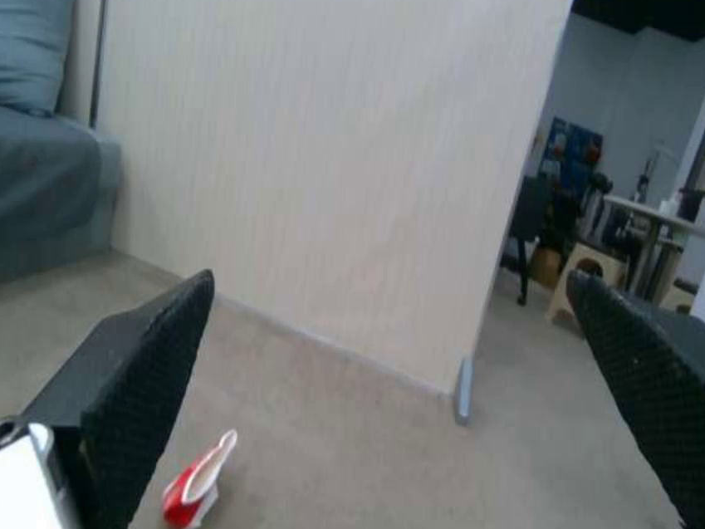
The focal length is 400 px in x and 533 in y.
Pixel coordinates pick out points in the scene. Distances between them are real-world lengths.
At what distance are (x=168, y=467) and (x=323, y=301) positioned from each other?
0.685 m

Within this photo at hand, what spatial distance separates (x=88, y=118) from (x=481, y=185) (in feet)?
4.155

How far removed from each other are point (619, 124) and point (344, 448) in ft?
20.884

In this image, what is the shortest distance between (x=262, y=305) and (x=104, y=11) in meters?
0.853

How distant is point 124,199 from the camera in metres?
1.384

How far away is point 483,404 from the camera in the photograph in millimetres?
1333

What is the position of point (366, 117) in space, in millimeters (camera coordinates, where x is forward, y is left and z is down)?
(1223, -43, -330)

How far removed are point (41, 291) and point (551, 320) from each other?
2807mm

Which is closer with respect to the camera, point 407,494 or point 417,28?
point 407,494

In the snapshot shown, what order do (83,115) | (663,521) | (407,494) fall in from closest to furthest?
(407,494)
(663,521)
(83,115)

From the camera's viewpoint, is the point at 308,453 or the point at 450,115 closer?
the point at 308,453

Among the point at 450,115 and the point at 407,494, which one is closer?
the point at 407,494

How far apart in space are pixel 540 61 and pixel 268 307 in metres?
0.994

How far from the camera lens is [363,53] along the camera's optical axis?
119.2cm

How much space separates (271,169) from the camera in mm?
1297

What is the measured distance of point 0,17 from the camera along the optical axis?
3.689 ft

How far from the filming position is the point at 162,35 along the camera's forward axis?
1273 mm

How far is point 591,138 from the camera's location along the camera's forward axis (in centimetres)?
584.1

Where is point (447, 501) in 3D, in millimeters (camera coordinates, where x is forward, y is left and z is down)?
(872, -208, 388)

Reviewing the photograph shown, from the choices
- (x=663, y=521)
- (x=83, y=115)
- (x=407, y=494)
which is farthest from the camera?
(x=83, y=115)

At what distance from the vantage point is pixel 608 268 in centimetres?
251.6

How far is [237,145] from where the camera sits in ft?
4.264

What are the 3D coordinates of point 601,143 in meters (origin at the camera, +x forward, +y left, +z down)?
(5.842, -3.618, -1.319)
